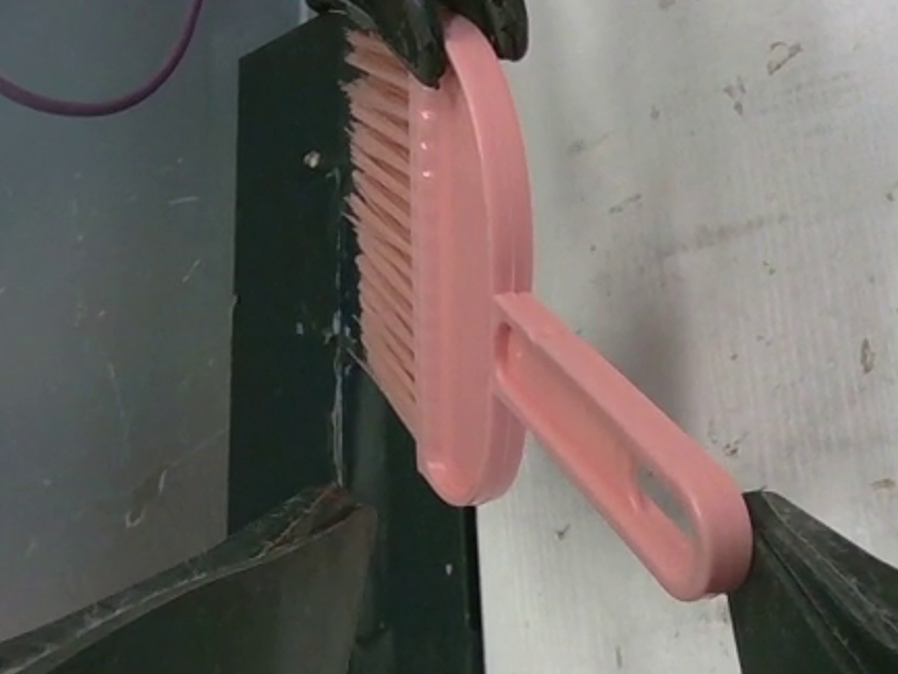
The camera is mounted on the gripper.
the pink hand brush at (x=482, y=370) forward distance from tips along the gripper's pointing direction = 0.050 m
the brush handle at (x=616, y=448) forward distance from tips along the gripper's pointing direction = 0.011 m
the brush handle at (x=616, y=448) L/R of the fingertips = right
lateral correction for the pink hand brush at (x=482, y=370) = left
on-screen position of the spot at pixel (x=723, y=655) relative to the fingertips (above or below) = below
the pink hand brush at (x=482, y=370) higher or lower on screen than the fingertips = higher
